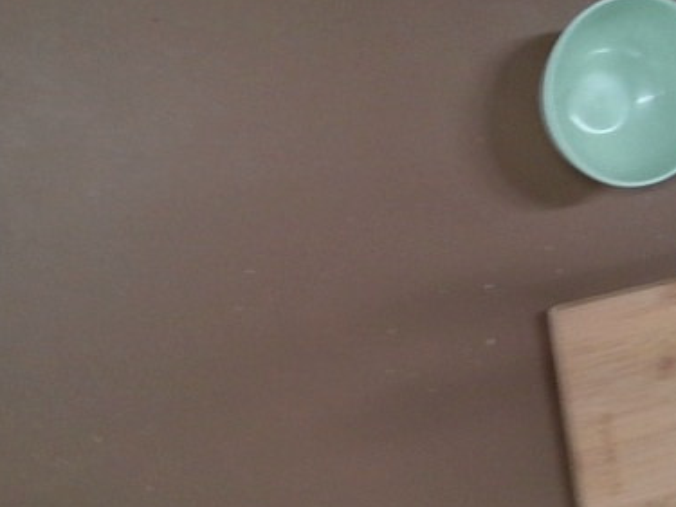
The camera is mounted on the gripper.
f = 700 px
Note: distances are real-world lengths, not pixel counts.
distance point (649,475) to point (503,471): 11 centimeters.
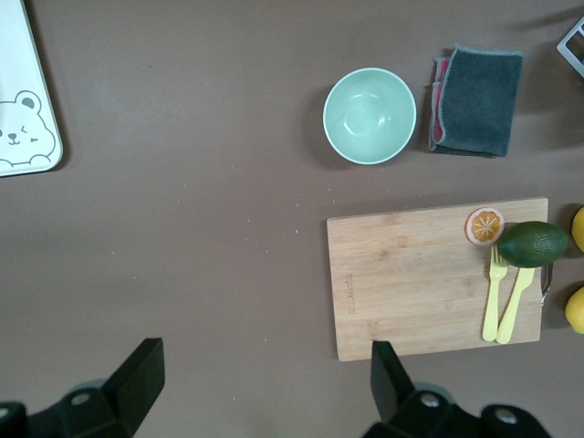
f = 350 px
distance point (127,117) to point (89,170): 10 centimeters.
